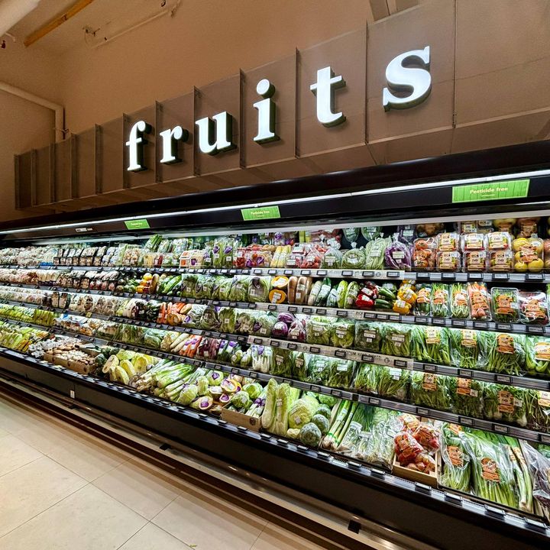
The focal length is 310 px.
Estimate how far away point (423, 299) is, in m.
1.882
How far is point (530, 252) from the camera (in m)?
1.611
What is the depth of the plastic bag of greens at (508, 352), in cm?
164.5
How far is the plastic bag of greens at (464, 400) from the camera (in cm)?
171.0
